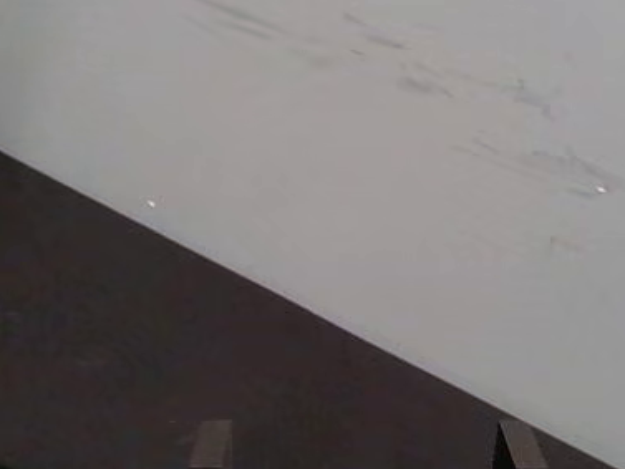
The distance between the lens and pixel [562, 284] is 38.7 cm.
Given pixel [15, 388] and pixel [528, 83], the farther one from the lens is pixel [528, 83].
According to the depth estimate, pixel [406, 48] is 37.4 cm from the camera.
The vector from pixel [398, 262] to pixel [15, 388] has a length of 23.0 cm.
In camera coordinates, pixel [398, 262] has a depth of 41.9 cm.
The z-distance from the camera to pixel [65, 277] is 38.9 cm.
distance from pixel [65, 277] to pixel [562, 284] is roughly 29.6 cm
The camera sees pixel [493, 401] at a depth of 42.9 cm.
